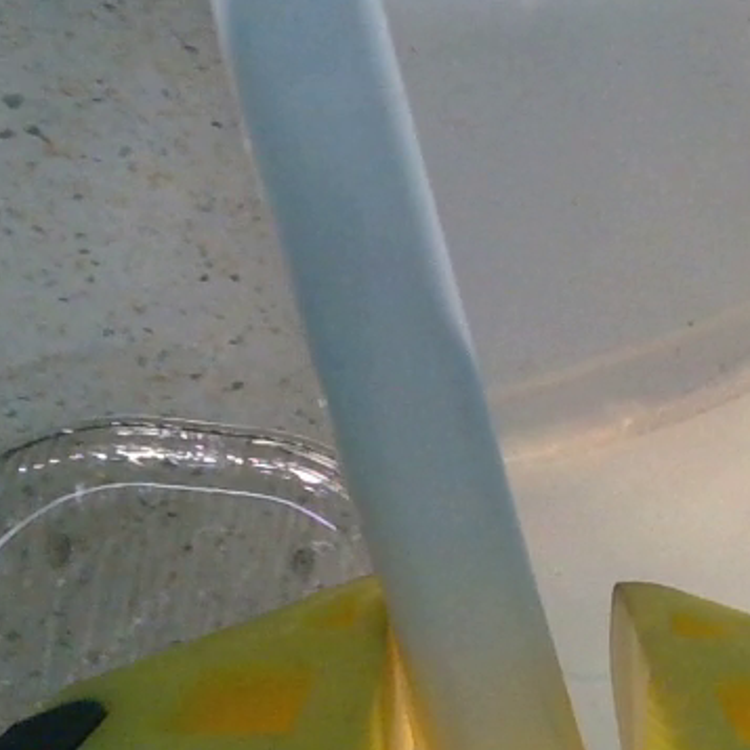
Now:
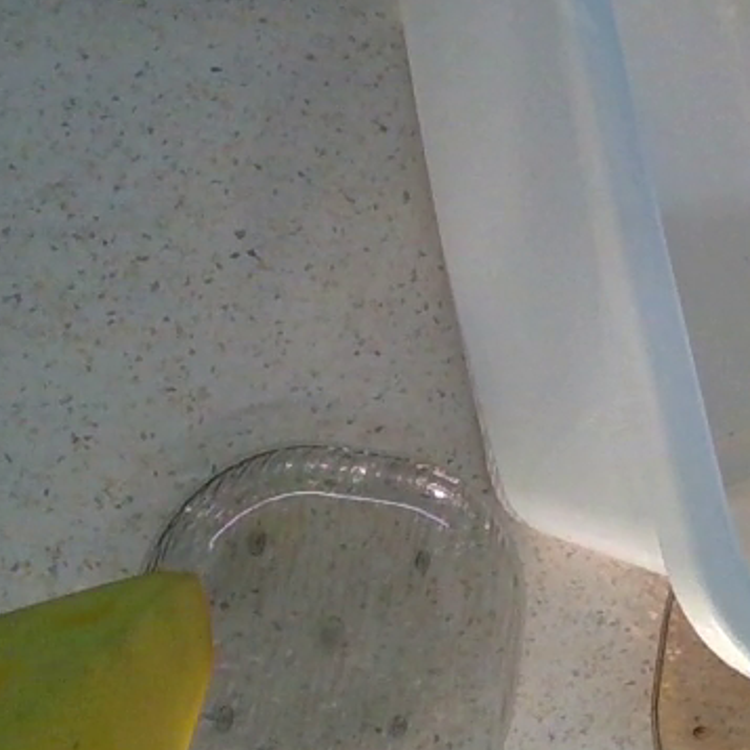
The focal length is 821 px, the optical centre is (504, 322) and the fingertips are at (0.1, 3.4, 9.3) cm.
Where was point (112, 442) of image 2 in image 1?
out of view
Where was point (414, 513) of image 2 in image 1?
[286, 505]
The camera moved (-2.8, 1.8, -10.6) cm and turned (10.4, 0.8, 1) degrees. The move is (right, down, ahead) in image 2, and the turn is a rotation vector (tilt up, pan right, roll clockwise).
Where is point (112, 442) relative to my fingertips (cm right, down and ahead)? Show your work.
Same point in image 1: out of view, so can't triangulate
Estimated depth: about 29.6 cm
Right of the camera: about -14.3 cm
Down from the camera: about 4.4 cm
Offset = (right, down, depth) - fingertips = (-14.3, 4.4, 29.6) - (0.1, 3.4, 9.3) = (-14.4, 1.0, 20.3) cm
Between the fingers? no
